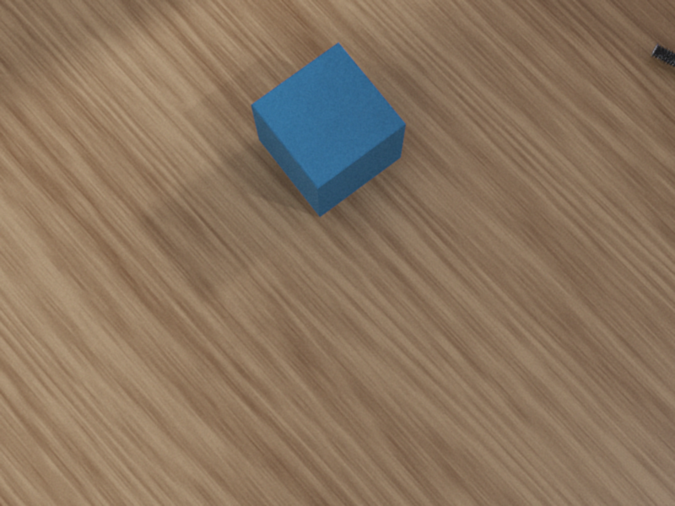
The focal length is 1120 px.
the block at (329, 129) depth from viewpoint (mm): 307
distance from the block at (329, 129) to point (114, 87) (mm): 77
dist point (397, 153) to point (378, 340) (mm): 55
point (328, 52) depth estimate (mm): 312
